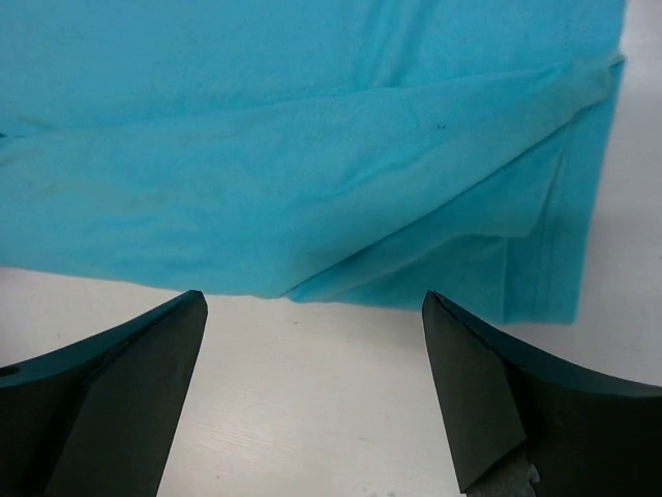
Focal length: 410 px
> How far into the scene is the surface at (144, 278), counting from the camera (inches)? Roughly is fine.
12 in
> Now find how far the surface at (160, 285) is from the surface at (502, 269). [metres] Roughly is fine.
0.23 m
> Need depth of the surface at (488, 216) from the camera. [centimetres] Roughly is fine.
19 cm
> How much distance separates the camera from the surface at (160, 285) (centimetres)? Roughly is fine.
29 cm
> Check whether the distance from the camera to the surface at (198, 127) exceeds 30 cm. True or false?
false
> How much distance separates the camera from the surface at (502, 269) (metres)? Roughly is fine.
0.20 m
